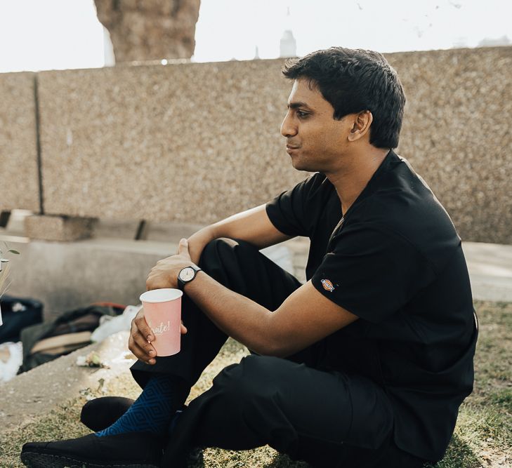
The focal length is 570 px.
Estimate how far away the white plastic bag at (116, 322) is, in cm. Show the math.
Edge pixels: (91, 341), (141, 306)
True span ≈ 38.2 cm
Apparent span = sqrt((141 - 91)^2 + (341 - 306)^2) = 61 px
Depth = focal length * true span / apparent span = 570 * 38.2 / 61 = 357.0 cm
